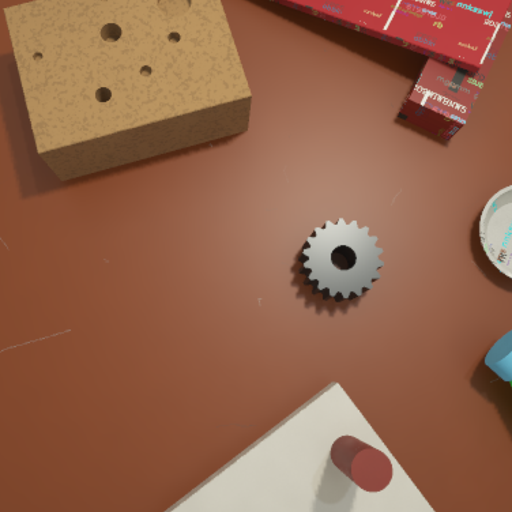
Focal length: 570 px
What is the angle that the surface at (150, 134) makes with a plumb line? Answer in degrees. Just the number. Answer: 0
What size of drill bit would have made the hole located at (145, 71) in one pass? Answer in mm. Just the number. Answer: 7
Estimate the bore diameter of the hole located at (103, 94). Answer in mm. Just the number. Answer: 10
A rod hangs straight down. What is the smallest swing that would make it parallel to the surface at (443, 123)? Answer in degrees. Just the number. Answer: 1
